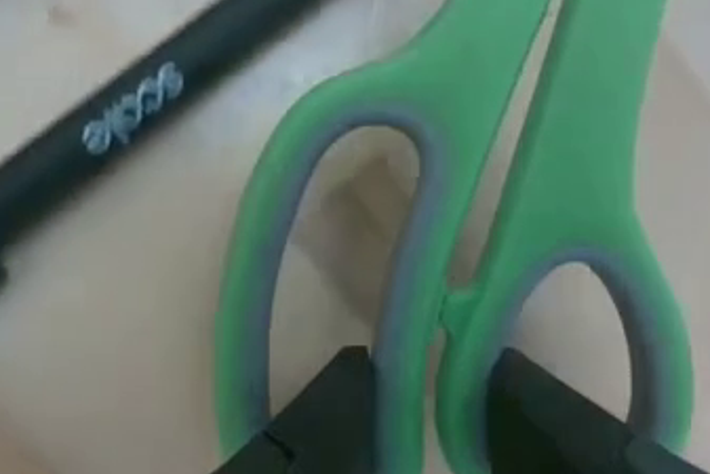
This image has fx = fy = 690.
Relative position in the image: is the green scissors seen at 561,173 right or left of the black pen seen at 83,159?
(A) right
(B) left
(A)
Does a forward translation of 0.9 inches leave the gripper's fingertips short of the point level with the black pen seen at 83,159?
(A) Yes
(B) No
(B)
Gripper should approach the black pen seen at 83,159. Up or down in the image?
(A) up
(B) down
(A)
